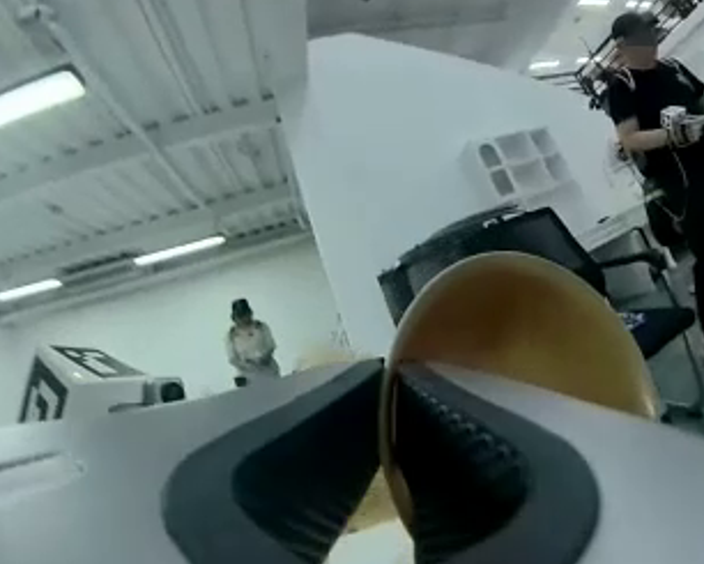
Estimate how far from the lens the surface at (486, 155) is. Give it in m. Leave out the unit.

2.863

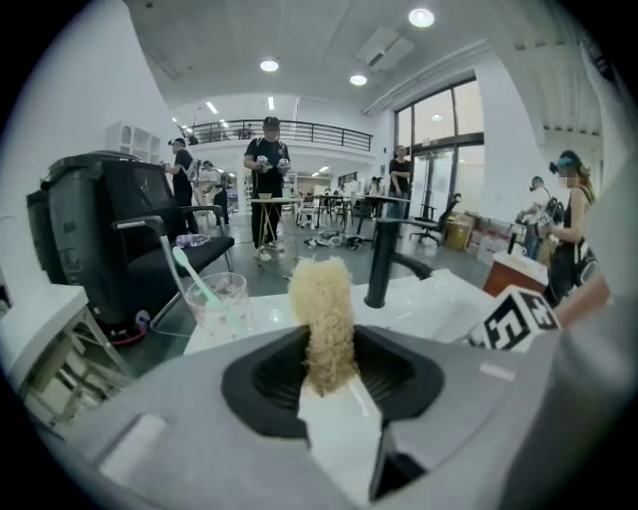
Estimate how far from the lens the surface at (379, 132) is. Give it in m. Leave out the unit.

5.249

